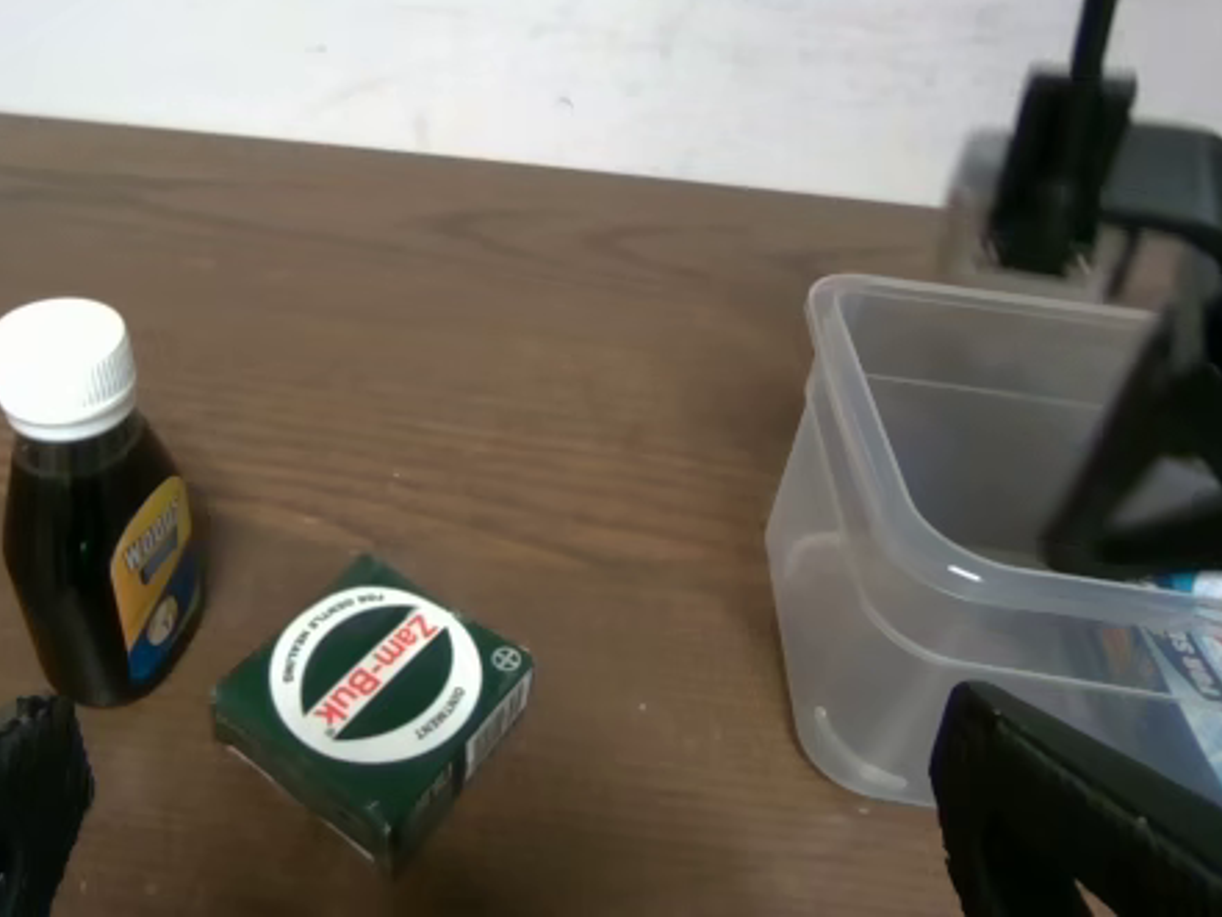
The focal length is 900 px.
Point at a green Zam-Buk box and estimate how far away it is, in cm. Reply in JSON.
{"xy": [378, 696], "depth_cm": 23.3}
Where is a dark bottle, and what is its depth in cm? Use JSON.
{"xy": [95, 544], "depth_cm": 21.7}
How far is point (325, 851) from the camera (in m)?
0.227
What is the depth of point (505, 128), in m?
0.571
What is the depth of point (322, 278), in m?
0.453
